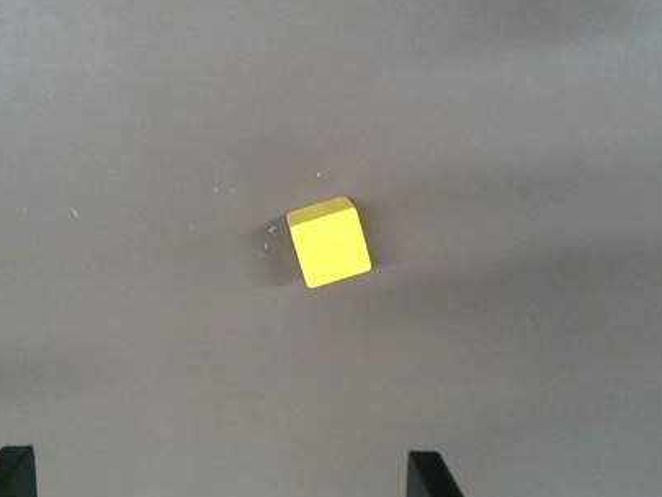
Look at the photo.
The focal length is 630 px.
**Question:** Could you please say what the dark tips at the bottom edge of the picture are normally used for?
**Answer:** They are normally used for gripping and holding objects.

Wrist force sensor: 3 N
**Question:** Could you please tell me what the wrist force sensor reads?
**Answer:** 3 N

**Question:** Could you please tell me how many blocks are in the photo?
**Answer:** There is one block in the photo.

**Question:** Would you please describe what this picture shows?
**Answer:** A yellow block sits on a plain grey surface with a few small pale specks scattered nearby, and two dark gripper tips show at the bottom edge.

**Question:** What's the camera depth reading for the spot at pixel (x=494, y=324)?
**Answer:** 54.2 cm

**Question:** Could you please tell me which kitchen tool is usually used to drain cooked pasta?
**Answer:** A colander

